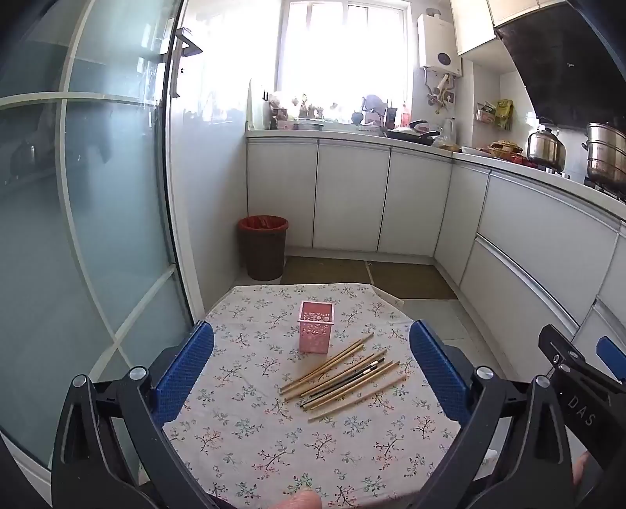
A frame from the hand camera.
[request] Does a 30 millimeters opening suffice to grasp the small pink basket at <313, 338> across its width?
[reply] no
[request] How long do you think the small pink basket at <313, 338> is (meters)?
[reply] 0.120 meters.
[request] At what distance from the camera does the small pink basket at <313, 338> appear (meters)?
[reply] 0.519 meters from the camera.
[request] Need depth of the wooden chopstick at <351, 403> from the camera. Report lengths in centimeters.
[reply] Close to 41.2 centimeters.
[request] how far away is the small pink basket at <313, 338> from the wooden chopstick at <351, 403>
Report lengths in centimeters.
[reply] Straight line: 17.0 centimeters.
